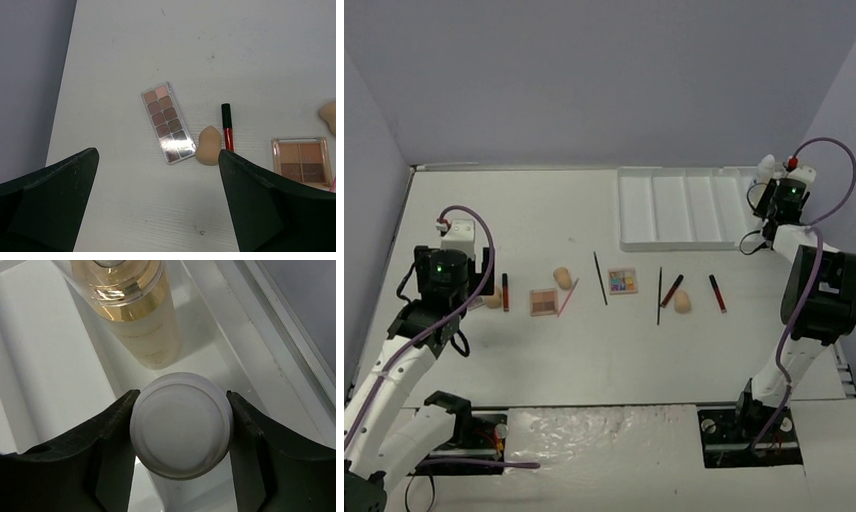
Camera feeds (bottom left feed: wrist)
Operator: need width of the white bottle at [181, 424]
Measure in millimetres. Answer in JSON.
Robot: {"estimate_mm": 40}
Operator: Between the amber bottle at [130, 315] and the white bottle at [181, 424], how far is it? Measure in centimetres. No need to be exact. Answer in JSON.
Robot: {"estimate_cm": 6}
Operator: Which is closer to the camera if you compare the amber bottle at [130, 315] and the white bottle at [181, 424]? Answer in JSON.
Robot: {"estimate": "white bottle"}
